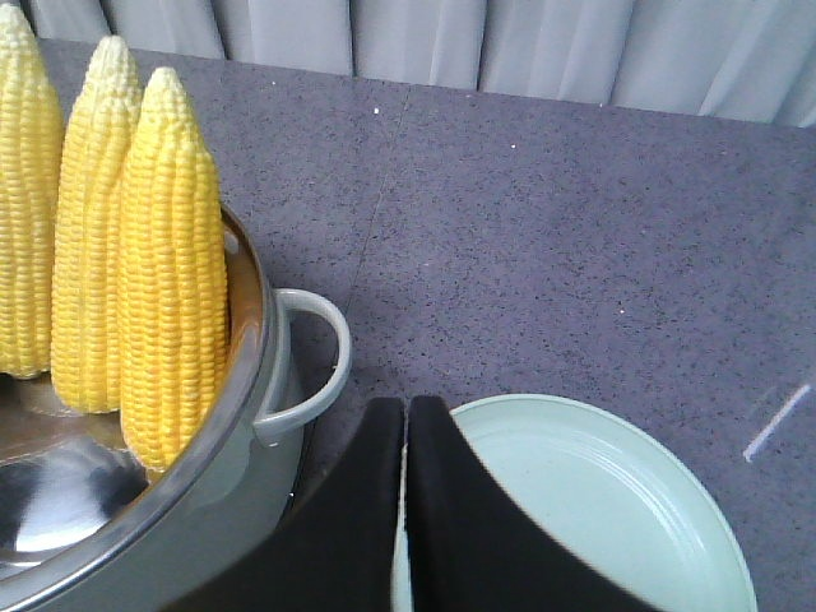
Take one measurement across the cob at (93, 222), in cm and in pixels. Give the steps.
Physical span ≈ 18.2 cm
Endpoints: (80, 409), (107, 37)
Span in the image = sqrt((107 - 80)^2 + (409 - 37)^2) = 373 px
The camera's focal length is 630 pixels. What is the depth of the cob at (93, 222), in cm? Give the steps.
Depth = focal length * physical span / span in the image = 630 * 18.2 / 373 = 30.7 cm
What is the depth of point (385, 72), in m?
0.638
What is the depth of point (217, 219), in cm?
28.9
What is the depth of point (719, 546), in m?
0.330
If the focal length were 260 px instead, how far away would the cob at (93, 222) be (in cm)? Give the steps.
Depth = focal length * physical span / span in the image = 260 * 18.2 / 373 = 12.7 cm
